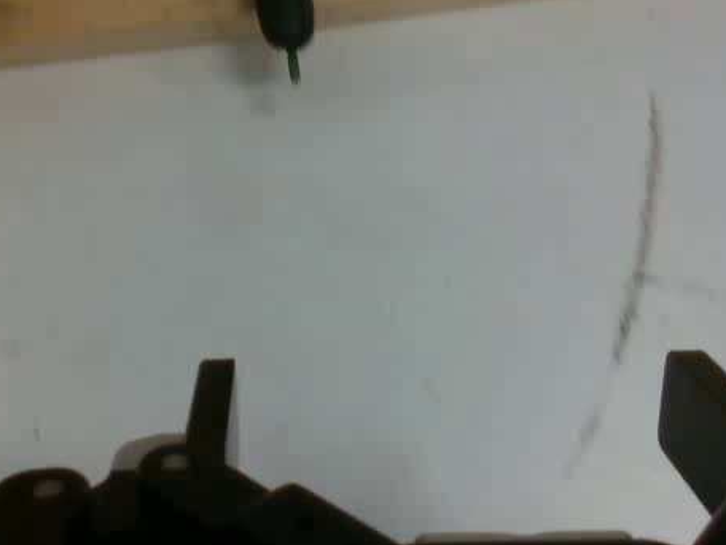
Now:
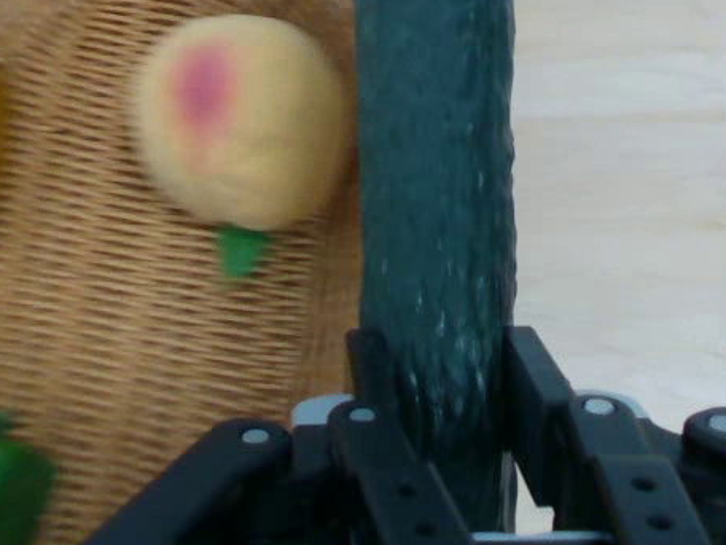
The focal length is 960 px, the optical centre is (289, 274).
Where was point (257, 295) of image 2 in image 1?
out of view
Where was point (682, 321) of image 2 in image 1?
out of view
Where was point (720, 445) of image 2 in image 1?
moved
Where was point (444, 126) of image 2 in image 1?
out of view
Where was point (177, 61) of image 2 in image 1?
out of view
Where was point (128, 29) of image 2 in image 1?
out of view
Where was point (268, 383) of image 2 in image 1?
out of view
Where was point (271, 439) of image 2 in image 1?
on the gripper
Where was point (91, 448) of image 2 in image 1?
out of view
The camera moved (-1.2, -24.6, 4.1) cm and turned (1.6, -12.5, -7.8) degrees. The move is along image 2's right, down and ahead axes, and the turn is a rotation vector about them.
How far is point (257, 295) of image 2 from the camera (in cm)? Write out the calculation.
In image 1: out of view, so can't triangulate
Depth ≈ 37.4 cm
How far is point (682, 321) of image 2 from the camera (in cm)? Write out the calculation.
In image 1: out of view, so can't triangulate
Depth ≈ 34.9 cm
